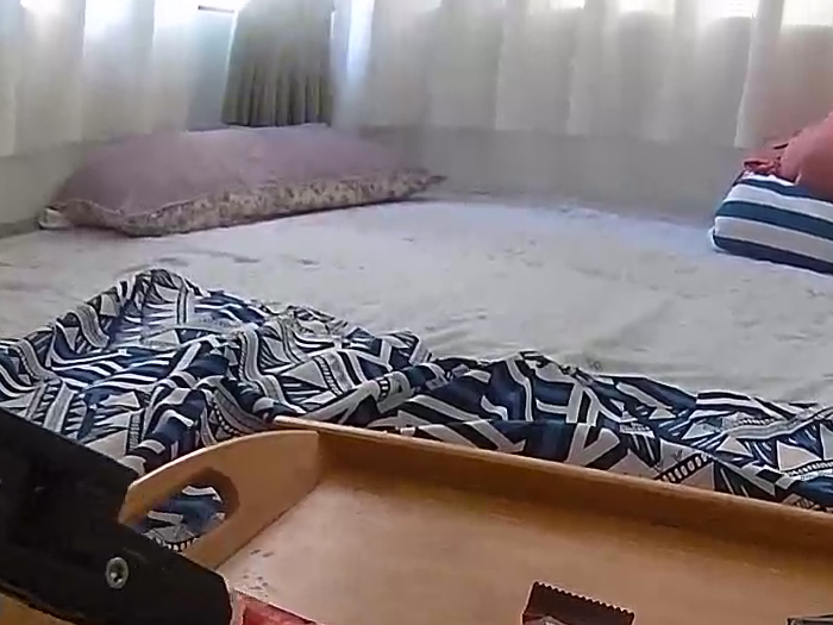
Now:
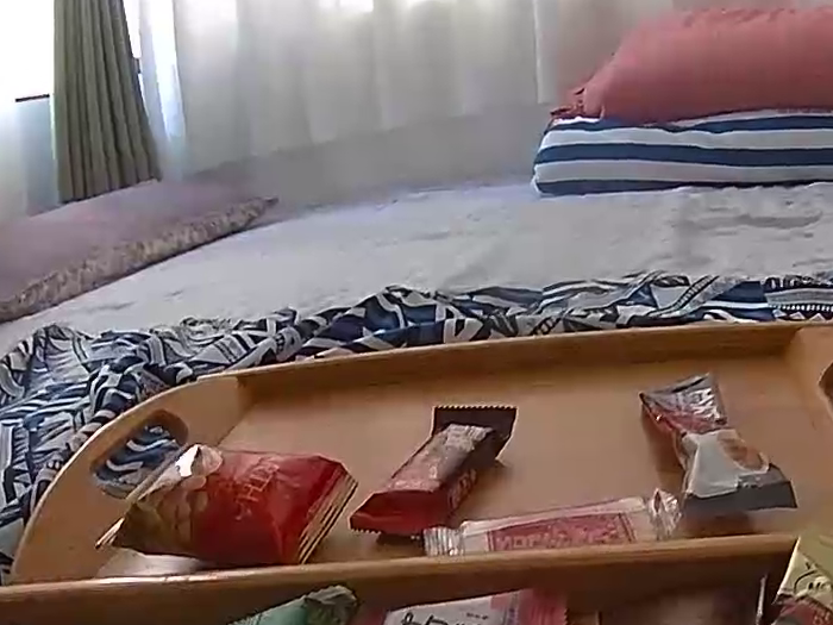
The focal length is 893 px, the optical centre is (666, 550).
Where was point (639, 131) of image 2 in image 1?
[832, 208]
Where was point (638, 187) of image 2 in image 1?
[819, 268]
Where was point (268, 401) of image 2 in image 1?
[349, 472]
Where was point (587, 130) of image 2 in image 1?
[778, 192]
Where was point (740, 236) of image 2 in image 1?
out of view
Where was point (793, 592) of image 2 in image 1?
out of view
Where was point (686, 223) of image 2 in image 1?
out of view
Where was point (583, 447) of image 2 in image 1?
out of view
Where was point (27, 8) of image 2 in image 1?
out of view
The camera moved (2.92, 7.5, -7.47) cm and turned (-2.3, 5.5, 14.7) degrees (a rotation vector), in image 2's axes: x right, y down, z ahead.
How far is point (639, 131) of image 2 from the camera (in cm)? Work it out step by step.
Match in image 1: (832, 208)
Lens distortion: too large to triangulate
Estimated depth ≈ 124.8 cm
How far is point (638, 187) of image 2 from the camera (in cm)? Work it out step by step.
Match in image 1: (819, 268)
Lens distortion: too large to triangulate
Estimated depth ≈ 125.0 cm
